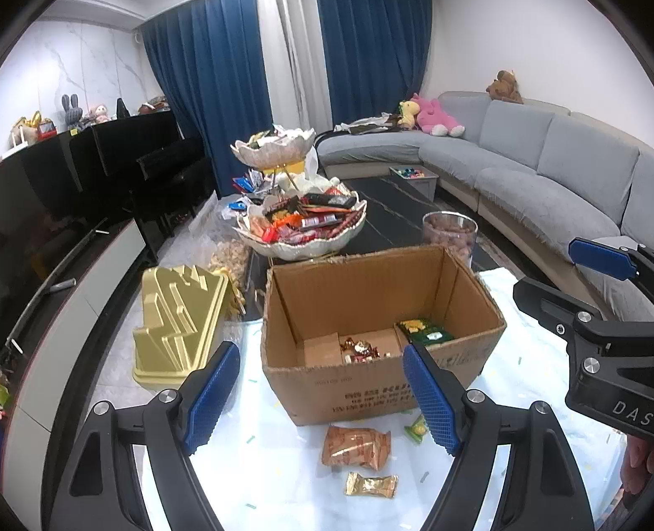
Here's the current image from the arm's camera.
So how far away from us is pixel (x=146, y=329) in this picture? Reply in plain English.
Answer: The distance between the lens and pixel (x=146, y=329) is 23.2 centimetres.
Does the camera see pixel (x=288, y=122) at a greater distance than pixel (x=191, y=294)? (Y/N)
Answer: Y.
Now determine: pixel (x=246, y=444) or pixel (x=515, y=183), which is farther from the camera? Reply in plain English.
Answer: Of pixel (x=246, y=444) and pixel (x=515, y=183), the one sitting further away is pixel (x=515, y=183).
Can you tell if pixel (x=234, y=159) is closer to the camera than pixel (x=126, y=373)? (Y/N)
Answer: N.
